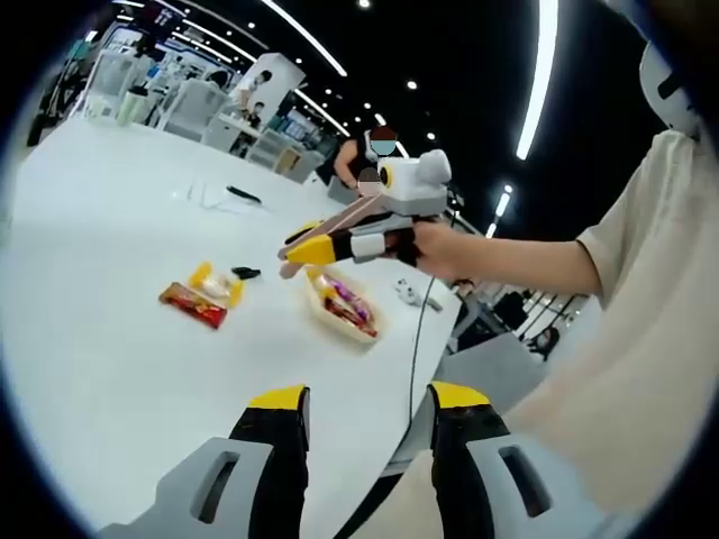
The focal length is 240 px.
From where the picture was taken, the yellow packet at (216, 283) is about 27.5 cm away.
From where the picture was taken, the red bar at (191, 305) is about 22.1 cm away.
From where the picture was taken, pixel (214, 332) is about 23.2 cm away.
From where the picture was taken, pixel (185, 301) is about 21.9 cm away.
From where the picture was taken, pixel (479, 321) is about 304.7 cm away.
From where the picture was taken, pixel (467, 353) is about 58.3 cm away.
